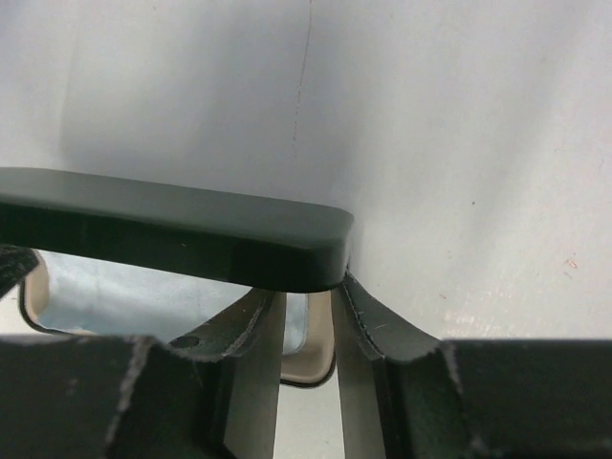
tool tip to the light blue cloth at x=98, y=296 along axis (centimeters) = 1.8
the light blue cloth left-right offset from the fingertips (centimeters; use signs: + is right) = -11.3
